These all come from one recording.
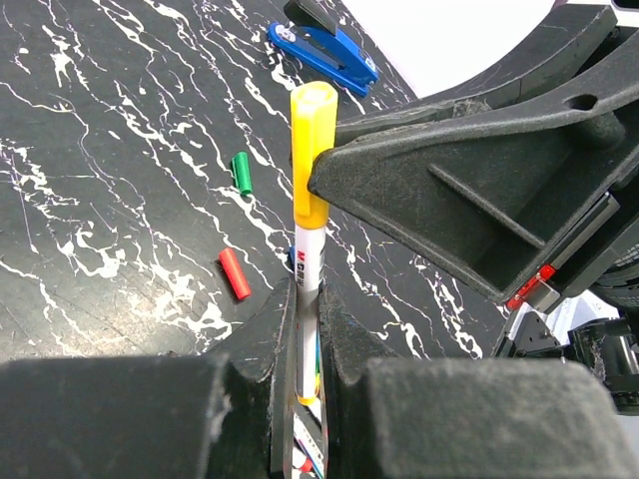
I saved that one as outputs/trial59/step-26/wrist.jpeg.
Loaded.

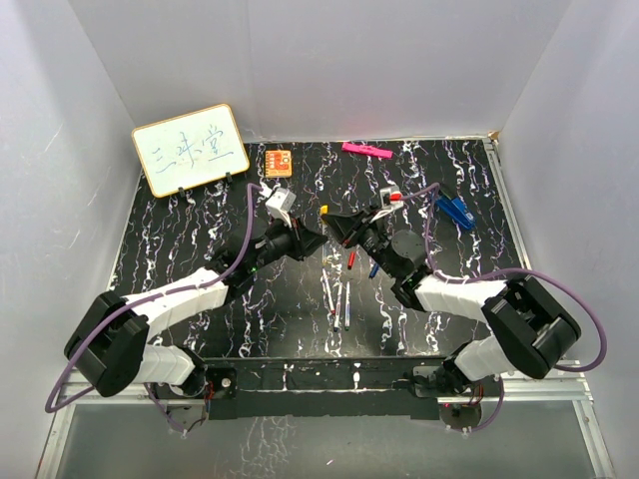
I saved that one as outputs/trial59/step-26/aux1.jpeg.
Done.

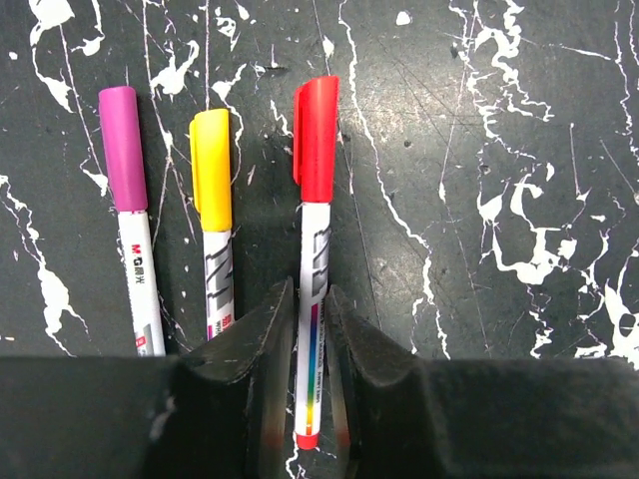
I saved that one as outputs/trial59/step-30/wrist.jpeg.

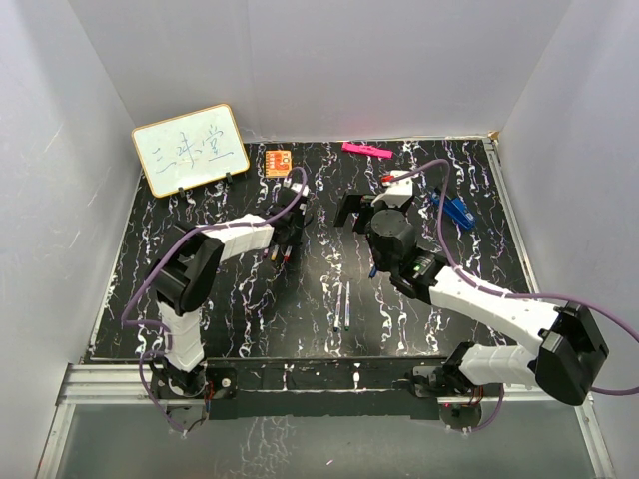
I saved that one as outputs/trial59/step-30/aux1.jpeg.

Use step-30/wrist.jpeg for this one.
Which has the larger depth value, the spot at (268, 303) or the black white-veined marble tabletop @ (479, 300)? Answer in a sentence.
Of the pair the spot at (268, 303) and the black white-veined marble tabletop @ (479, 300), the one farther out is the black white-veined marble tabletop @ (479, 300).
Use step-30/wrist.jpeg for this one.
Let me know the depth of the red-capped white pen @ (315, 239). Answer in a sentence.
From the look of it, the red-capped white pen @ (315, 239) is 136 millimetres from the camera.
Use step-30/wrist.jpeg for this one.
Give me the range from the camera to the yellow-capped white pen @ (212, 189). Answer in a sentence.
The estimated depth of the yellow-capped white pen @ (212, 189) from the camera is 135 millimetres.
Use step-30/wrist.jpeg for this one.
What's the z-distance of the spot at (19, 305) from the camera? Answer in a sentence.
The distance from the camera to the spot at (19, 305) is 157 millimetres.
